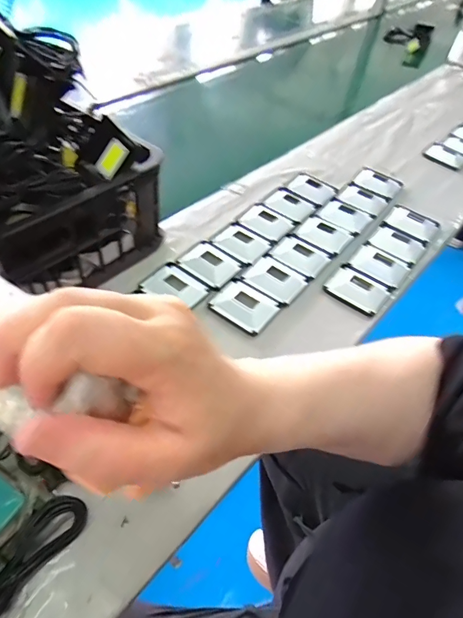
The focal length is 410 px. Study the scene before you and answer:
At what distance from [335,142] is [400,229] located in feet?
1.09

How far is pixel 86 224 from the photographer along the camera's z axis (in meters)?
0.46

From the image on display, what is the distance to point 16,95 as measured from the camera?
41.5 centimetres

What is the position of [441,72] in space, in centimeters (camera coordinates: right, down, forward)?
(60.8, -68.7, 122.7)

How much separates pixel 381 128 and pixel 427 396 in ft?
2.60

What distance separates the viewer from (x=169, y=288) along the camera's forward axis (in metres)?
0.53

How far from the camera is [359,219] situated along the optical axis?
0.69 m

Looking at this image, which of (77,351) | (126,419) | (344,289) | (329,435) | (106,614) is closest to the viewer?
(77,351)

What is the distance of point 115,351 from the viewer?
0.443ft

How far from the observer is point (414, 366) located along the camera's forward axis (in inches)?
11.85

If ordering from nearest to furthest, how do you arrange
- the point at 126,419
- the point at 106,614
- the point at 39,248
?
the point at 126,419 < the point at 106,614 < the point at 39,248

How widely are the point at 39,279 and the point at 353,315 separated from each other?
15.89 inches

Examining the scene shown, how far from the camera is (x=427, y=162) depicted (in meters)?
0.87

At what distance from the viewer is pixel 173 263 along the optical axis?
57.0 cm

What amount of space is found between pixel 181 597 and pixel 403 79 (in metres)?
1.89

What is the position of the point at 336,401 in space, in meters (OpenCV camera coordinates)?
(0.063, 0.056, 0.249)

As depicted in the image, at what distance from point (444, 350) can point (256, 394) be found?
0.622 feet

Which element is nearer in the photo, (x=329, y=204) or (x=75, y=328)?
(x=75, y=328)

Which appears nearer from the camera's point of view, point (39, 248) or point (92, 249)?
point (39, 248)

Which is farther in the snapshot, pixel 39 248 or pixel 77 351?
pixel 39 248

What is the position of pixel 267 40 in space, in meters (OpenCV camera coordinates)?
(0.143, -1.088, 1.673)

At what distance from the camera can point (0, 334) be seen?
0.464ft

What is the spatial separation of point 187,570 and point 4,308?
1.02 metres
